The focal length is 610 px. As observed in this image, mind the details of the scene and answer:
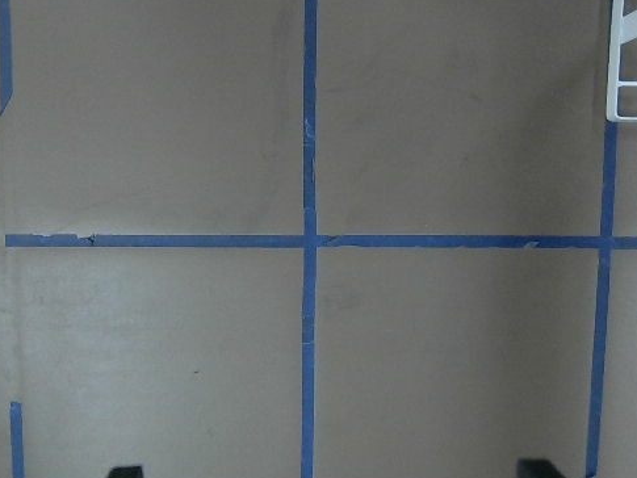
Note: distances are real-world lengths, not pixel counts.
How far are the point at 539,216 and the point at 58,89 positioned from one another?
1.306 ft

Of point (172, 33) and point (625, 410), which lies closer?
point (172, 33)

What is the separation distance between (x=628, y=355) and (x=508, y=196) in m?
0.165

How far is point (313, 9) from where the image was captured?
48.5cm

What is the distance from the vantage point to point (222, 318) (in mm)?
498

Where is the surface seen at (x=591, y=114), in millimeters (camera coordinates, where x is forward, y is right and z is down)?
(499, 215, -98)

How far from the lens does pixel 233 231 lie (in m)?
0.494

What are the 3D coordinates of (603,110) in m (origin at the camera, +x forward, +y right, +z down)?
(0.499, 0.224, -0.101)

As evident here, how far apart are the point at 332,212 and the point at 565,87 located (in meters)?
0.207

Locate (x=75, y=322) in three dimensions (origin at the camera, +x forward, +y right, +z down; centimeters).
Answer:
(49.4, -20.1, 6.9)

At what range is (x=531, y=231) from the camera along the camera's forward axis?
50.4 centimetres

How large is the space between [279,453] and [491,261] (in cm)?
23.7

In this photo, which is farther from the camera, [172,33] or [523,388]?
[523,388]

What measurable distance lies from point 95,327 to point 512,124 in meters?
0.376

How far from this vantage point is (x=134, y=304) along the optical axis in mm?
495

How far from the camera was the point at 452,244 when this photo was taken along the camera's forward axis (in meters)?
0.502

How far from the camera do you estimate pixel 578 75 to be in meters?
0.496

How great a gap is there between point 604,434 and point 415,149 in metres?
0.285

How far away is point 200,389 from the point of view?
0.502 meters

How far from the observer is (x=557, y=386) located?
20.22 inches
